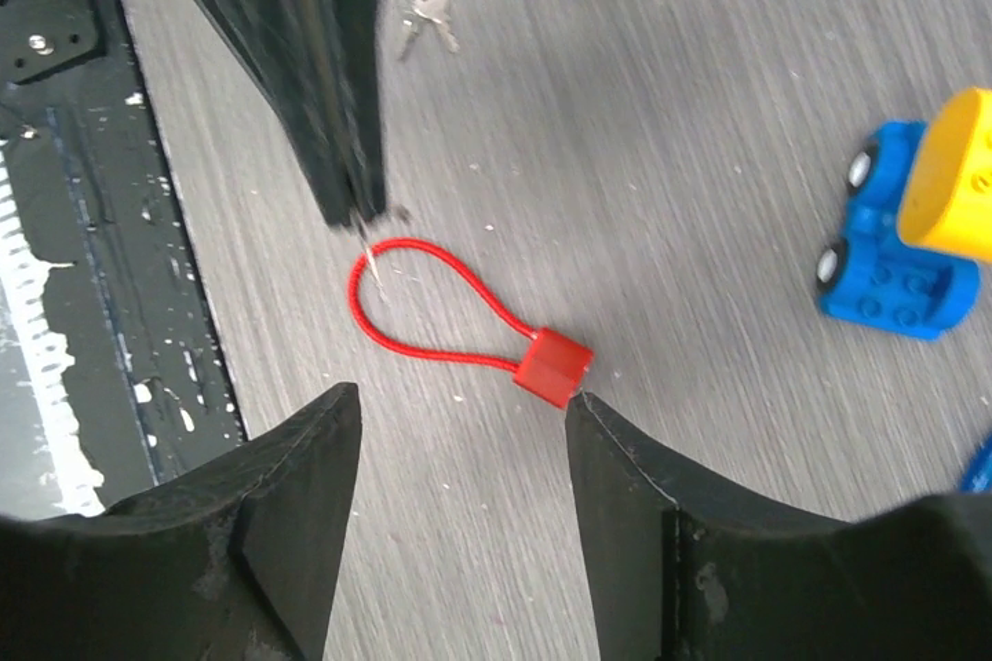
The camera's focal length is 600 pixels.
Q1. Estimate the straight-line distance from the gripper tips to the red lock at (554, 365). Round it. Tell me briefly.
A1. Estimated at 16 cm.

